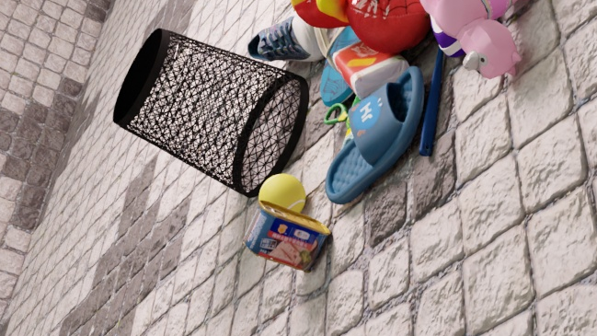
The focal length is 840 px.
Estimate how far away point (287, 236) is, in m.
1.048
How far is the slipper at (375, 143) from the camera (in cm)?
104.4
